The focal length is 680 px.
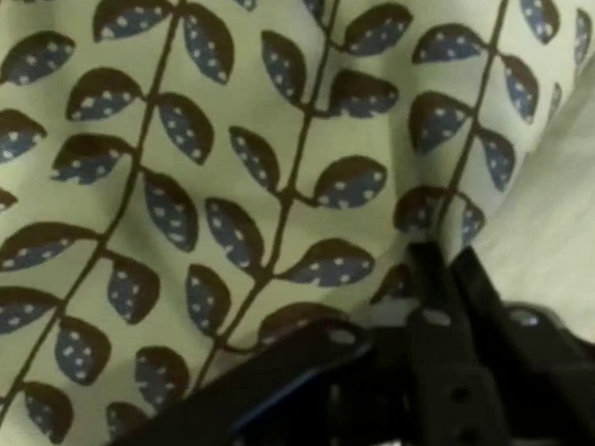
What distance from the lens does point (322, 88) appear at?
15.2 cm

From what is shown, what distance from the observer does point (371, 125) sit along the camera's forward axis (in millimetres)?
150

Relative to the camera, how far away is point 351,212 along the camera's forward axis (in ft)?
0.496

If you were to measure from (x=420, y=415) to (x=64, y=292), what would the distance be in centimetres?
10.0

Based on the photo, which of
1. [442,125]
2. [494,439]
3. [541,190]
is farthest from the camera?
[541,190]

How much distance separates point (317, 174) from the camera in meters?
0.152

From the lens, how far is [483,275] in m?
0.147

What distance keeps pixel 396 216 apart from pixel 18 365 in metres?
0.095

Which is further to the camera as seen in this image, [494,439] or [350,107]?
[350,107]

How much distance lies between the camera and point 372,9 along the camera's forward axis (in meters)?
0.149

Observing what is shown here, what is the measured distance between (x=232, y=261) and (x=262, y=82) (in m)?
0.041

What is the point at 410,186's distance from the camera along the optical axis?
148 mm

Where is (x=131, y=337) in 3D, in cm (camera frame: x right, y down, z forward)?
(-3.9, 2.7, 16.1)

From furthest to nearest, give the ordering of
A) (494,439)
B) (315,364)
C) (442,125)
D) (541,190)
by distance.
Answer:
(541,190)
(442,125)
(315,364)
(494,439)

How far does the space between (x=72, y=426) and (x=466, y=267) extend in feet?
0.326

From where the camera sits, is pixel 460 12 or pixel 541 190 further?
pixel 541 190

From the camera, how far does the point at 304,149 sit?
0.153 meters

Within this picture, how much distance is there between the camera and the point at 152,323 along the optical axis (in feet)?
0.525

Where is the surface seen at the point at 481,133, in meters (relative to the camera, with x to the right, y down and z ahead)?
(0.039, -0.019, 0.143)

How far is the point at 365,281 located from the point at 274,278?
21 millimetres

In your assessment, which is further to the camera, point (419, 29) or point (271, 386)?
point (419, 29)

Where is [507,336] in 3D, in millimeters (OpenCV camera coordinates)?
(38, 20, 122)

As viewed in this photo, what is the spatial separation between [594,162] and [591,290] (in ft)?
0.199
